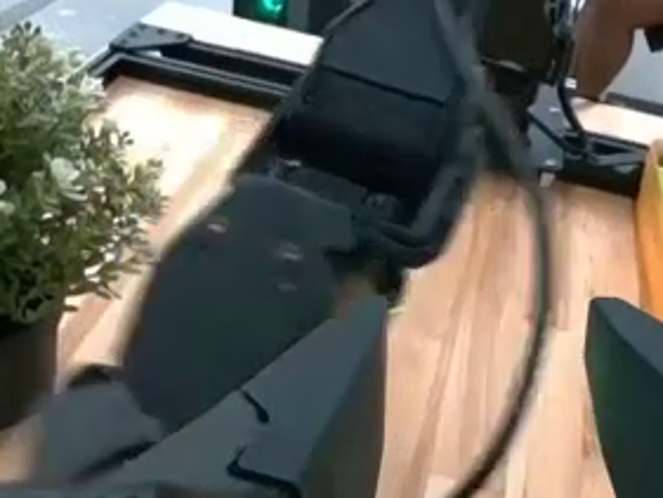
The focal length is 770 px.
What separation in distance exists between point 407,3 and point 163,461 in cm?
23.4

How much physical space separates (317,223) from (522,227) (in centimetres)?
43.4

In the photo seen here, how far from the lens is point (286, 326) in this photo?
21.7cm

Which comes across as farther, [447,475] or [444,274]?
[444,274]

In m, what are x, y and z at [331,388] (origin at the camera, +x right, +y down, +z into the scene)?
(0.000, 0.013, 0.076)

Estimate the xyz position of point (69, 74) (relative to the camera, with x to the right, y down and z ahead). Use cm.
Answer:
(-12.3, -8.3, 37.6)

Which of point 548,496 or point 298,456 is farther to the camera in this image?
point 548,496

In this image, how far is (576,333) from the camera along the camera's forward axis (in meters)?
0.54

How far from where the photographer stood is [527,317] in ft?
1.79

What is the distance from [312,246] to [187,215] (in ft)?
1.29

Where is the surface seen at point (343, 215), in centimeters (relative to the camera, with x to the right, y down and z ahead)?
(0.4, -1.0, 23.2)

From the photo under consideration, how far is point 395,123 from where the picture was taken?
0.26 m

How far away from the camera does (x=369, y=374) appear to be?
84mm

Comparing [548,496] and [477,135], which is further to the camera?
[548,496]

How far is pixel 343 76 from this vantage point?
266 millimetres

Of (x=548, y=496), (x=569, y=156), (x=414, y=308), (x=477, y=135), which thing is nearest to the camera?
(x=477, y=135)

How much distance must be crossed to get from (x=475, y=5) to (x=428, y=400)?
0.28 metres

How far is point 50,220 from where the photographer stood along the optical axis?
343mm

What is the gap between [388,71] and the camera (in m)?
0.26

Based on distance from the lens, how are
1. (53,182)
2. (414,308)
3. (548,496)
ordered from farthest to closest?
(414,308) > (548,496) > (53,182)

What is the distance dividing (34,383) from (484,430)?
10.00 inches

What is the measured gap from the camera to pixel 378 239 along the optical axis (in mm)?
237

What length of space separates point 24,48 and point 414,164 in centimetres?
21.3
